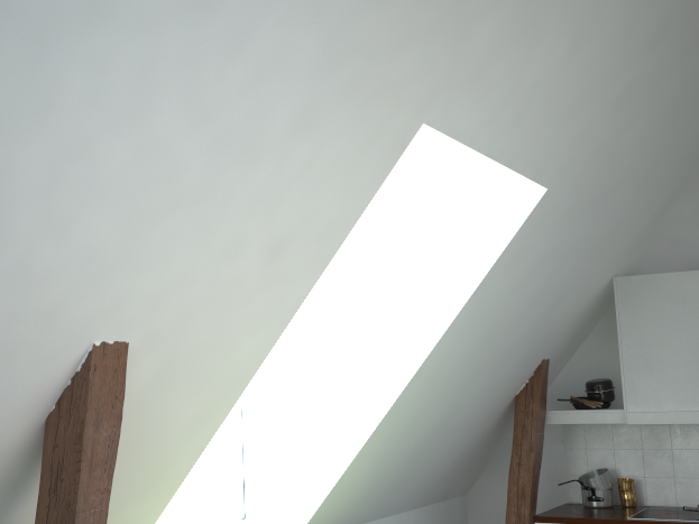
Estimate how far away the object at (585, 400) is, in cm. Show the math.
Edge pixels: (557, 397), (611, 403)
Real size ≈ 35.3 cm
Size in pixels = √((611 - 557)² + (403 - 397)²) = 54 px
Focal length ≈ 990 px
Depth = focal length × real size / size in pixels = 990 × 35.3 / 54 = 647.2 cm
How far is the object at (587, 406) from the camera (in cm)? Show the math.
Edge pixels: (569, 401), (610, 405)
Real size ≈ 26.5 cm
Size in pixels = √((610 - 569)² + (405 - 401)²) = 41 px
Depth = focal length × real size / size in pixels = 990 × 26.5 / 41 = 639.9 cm
